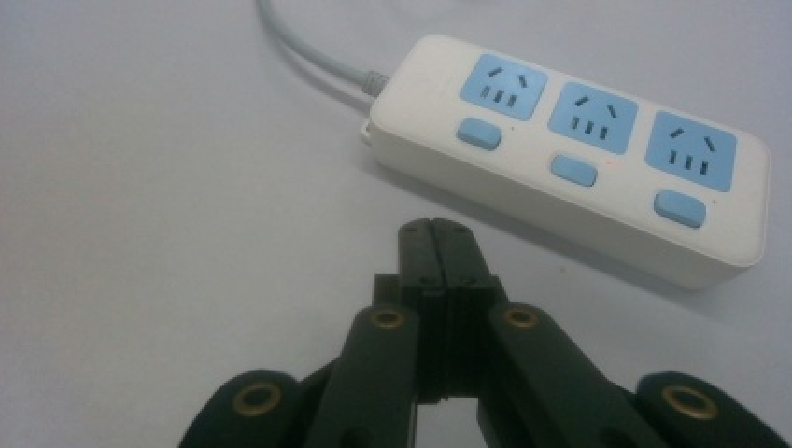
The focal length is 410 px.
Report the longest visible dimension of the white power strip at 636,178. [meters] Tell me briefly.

Roughly 0.164 m at its longest.

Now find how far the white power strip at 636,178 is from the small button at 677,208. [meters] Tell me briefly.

Roughly 0.019 m in a straight line.

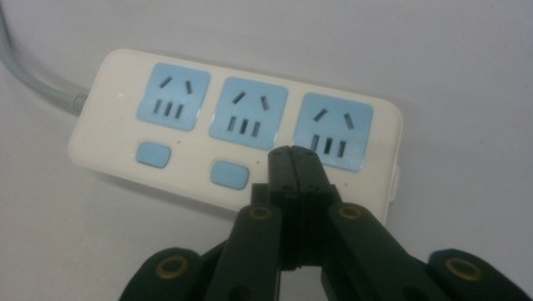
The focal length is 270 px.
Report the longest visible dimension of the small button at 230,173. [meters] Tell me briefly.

Roughly 0.017 m at its longest.

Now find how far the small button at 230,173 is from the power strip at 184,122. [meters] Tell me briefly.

Roughly 0.037 m in a straight line.

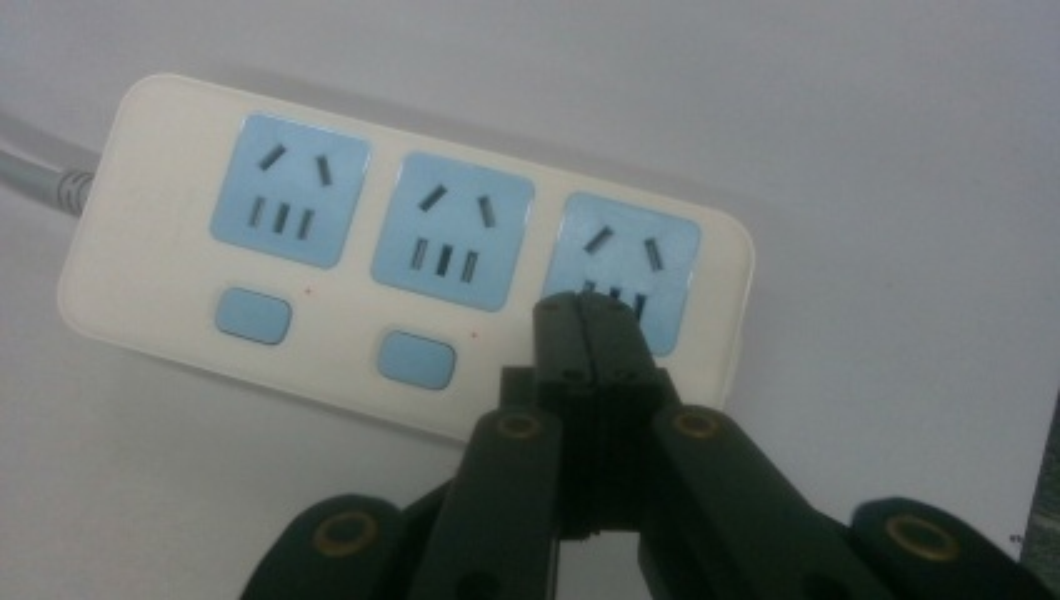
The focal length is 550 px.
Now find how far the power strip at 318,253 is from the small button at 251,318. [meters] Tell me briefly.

Roughly 0.022 m in a straight line.

